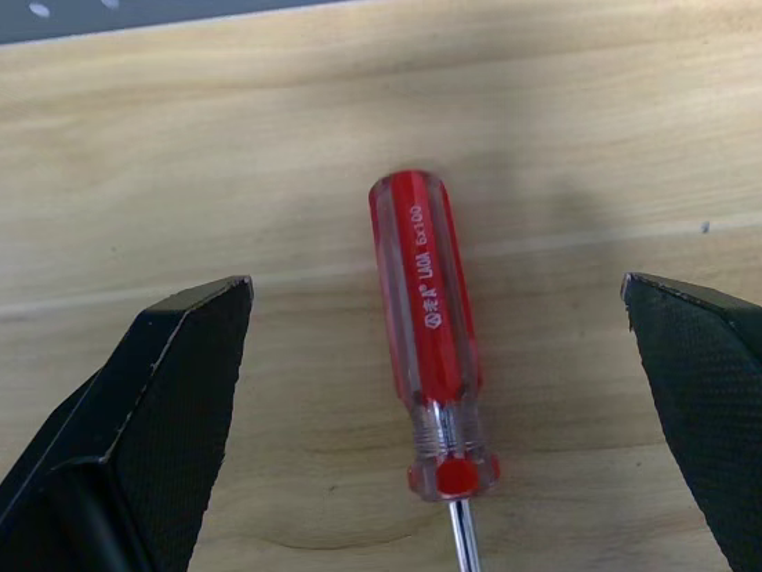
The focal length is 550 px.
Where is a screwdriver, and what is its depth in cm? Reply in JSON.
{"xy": [427, 328], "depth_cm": 13.1}
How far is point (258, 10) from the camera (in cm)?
19.0
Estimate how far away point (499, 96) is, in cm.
16.9
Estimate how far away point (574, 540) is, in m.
0.124
